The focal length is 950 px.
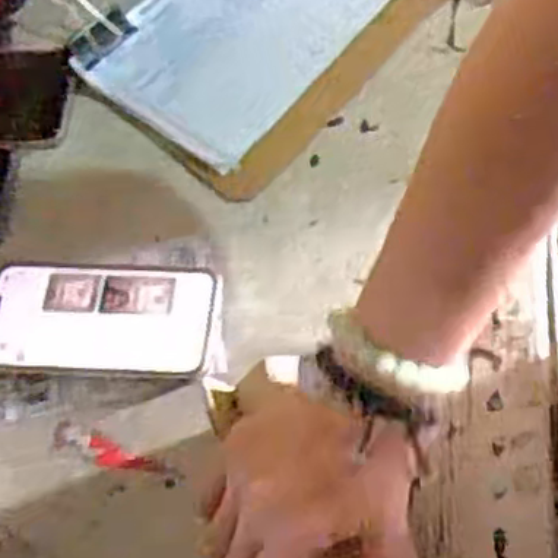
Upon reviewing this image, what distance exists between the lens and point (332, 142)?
26.17 inches

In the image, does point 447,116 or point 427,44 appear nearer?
point 447,116

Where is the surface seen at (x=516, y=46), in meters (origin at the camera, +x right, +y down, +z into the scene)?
(0.098, -0.097, 0.378)

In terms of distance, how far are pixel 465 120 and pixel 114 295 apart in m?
0.30

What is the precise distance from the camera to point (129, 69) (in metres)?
0.71

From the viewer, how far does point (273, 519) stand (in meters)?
0.45

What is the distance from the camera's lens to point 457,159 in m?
0.41

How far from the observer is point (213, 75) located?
2.289 ft

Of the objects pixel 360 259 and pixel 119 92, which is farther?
pixel 119 92

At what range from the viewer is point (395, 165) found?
0.65 m

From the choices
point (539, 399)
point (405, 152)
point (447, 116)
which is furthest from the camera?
point (405, 152)

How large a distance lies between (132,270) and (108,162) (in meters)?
0.09

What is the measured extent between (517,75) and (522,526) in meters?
0.28

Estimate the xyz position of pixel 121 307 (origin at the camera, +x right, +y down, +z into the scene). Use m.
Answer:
(-0.098, 0.017, 0.633)

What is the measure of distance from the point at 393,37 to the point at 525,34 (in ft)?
1.08

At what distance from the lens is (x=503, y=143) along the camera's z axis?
40.0 cm

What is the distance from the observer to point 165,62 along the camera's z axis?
0.70 meters

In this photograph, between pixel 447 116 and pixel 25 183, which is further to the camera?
pixel 25 183

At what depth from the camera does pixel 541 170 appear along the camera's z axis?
0.40 metres

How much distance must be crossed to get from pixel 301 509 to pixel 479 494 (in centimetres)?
14.8

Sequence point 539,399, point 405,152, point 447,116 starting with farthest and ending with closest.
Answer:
point 405,152 > point 539,399 > point 447,116

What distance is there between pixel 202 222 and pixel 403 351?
245mm

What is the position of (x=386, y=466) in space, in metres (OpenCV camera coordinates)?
(0.051, 0.087, 0.451)
